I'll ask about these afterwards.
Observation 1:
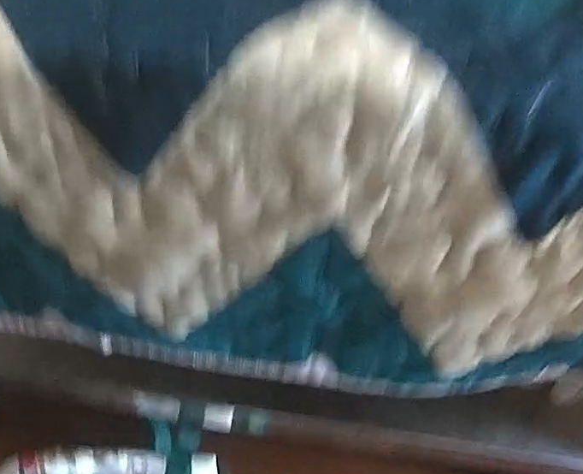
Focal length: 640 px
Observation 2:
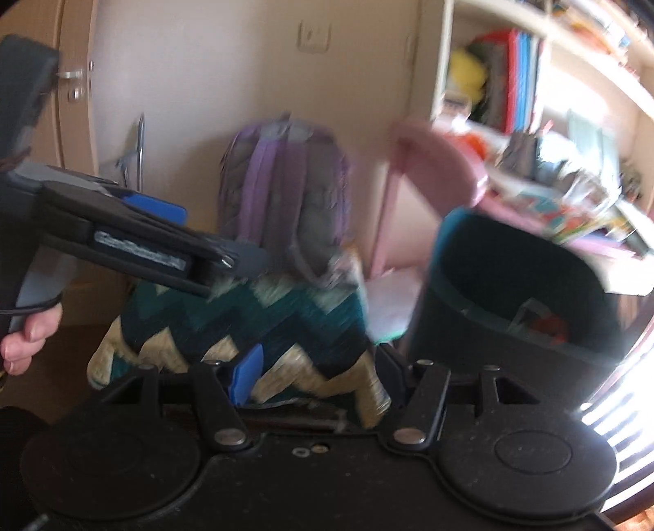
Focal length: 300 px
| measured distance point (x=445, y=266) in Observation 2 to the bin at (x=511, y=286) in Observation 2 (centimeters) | 10.2 |
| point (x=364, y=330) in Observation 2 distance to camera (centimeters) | 68.2 |
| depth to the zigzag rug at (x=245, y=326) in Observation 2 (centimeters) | 65.7 |
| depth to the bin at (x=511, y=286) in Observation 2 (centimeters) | 36.4 |
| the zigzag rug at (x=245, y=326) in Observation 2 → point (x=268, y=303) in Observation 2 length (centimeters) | 9.3 |
